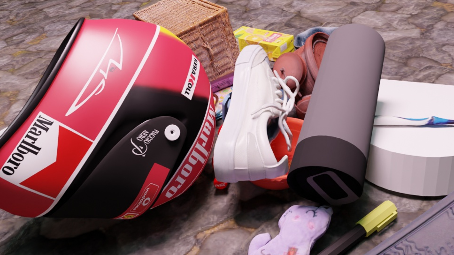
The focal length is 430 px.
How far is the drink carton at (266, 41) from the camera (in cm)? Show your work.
Opposite edges: (235, 38), (294, 48)
True size across the view: about 12.4 cm
Size in pixels = sqrt((294 - 235)^2 + (48 - 38)^2) = 60 px
Distance from the camera = focal length * true size / size in pixels = 430 * 12.4 / 60 = 88.9 cm
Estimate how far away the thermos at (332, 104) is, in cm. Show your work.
Opposite edges: (370, 27), (319, 203)
True size across the view: about 22.8 cm
Size in pixels = sqrt((370 - 319)^2 + (203 - 27)^2) = 183 px
Distance from the camera = focal length * true size / size in pixels = 430 * 22.8 / 183 = 53.6 cm
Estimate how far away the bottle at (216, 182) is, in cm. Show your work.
Opposite edges: (218, 128), (224, 188)
True size across the view: about 8.5 cm
Size in pixels = sqrt((224 - 218)^2 + (188 - 128)^2) = 60 px
Distance from the camera = focal length * true size / size in pixels = 430 * 8.5 / 60 = 60.9 cm
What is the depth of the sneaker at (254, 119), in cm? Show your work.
Opposite edges: (258, 45), (240, 181)
True size across the view: about 18.3 cm
Size in pixels = sqrt((258 - 240)^2 + (181 - 45)^2) = 137 px
Distance from the camera = focal length * true size / size in pixels = 430 * 18.3 / 137 = 57.4 cm
